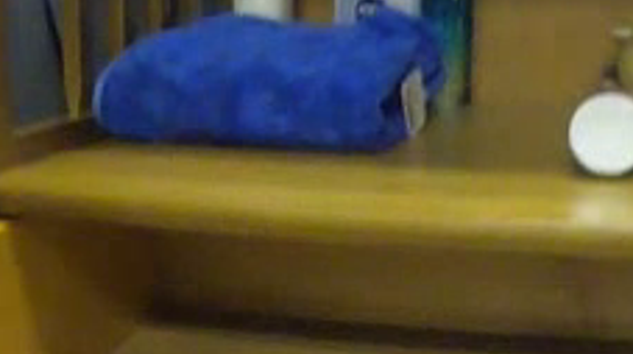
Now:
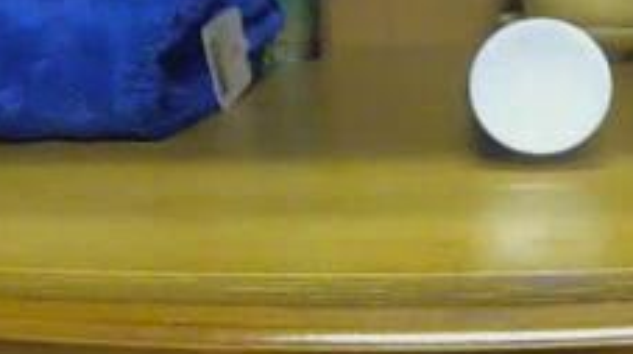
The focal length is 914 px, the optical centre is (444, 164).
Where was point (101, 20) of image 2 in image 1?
[345, 76]
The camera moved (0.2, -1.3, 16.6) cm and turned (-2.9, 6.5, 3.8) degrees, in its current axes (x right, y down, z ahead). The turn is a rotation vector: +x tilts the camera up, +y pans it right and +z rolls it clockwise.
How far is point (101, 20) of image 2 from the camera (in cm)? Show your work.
In image 1: (345, 76)
Lens distortion: too large to triangulate
Depth ≈ 29.4 cm
